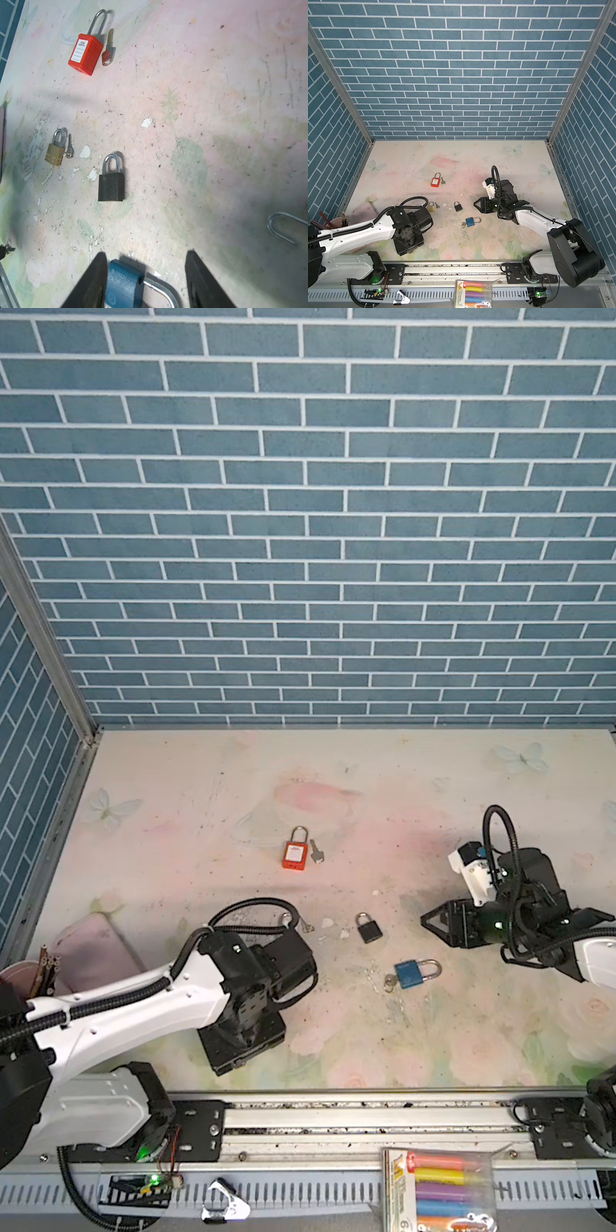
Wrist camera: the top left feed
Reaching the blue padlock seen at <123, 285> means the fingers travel 2cm to the left, 7cm down and 3cm forward.
